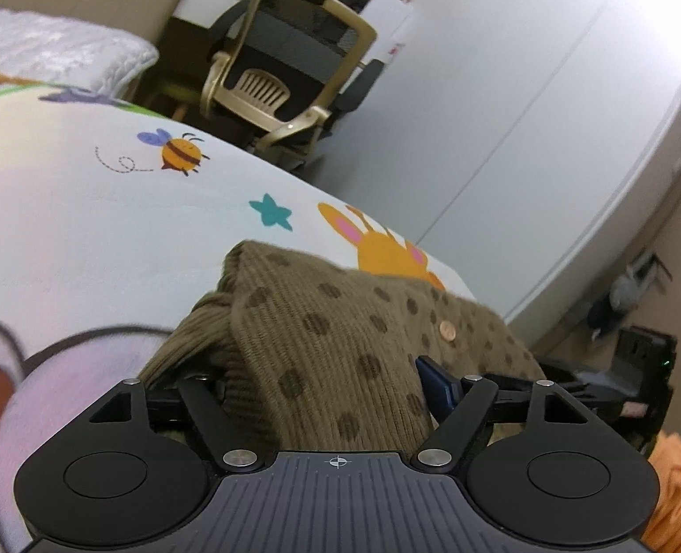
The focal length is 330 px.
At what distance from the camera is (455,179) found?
945 millimetres

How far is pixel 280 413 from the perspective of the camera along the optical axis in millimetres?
85

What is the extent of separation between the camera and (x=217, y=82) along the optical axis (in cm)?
94.3

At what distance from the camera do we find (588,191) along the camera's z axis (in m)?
0.626

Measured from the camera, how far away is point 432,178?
1016mm

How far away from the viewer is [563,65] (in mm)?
658

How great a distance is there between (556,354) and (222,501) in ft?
4.460

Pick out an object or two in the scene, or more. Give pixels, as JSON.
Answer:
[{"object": "folded brown garment", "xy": [336, 344]}]

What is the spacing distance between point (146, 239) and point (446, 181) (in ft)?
3.138

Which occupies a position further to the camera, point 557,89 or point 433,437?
point 557,89

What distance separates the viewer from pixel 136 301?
0.141 metres

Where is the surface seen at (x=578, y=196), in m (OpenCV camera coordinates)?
(0.586, -0.201, 0.647)

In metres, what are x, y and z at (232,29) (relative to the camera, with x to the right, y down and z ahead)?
(-0.381, -0.883, 0.889)

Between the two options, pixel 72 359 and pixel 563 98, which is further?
pixel 563 98

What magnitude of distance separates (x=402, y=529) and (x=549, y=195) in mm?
885

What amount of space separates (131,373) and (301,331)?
0.080 metres

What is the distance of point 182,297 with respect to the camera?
16.3cm

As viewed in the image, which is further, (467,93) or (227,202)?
(467,93)
